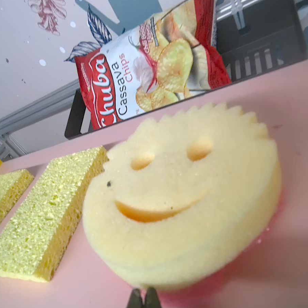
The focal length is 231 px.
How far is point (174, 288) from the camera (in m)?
0.091
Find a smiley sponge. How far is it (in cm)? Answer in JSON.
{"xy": [182, 193], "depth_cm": 9.7}
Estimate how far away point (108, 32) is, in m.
0.466
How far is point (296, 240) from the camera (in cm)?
10.2
